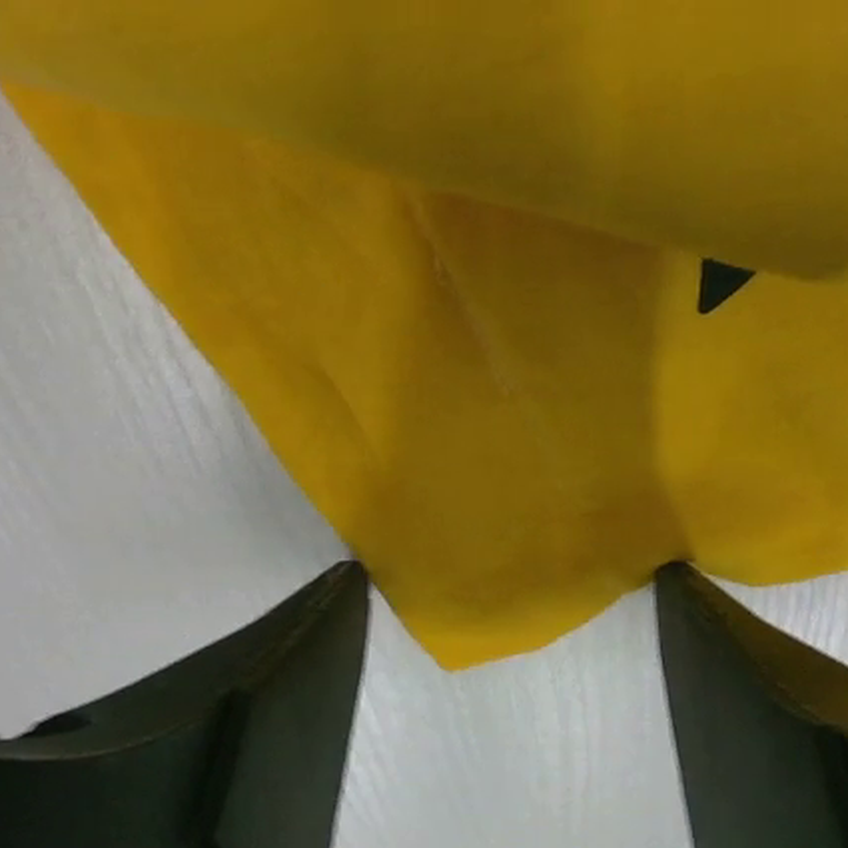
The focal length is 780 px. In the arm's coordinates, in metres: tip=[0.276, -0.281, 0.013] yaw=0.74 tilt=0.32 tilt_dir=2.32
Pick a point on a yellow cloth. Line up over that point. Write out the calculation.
Yellow cloth: at (427, 220)
Going straight down, the gripper lands at: (508, 580)
Error right in the picture: about -0.010 m
Error up in the picture: about 0.070 m
Picture right, in the arm's axes = (cos(yaw), sin(yaw)) = (cos(0.74), sin(0.74)) = (0.738, 0.674)
Picture up, in the arm's axes = (-sin(yaw), cos(yaw)) = (-0.674, 0.738)
Move = error right * picture right + error up * picture up = -0.010 * (0.738, 0.674) + 0.070 * (-0.674, 0.738) = (-0.055, 0.045) m
New position = tip + move = (0.276, -0.281) + (-0.055, 0.045) = (0.221, -0.236) m
Length of the move = sqrt((-0.055)^2 + 0.045^2) = 0.071 m
Lined up to begin with (within 0.02 m)? 0.071 >= 0.02, so no
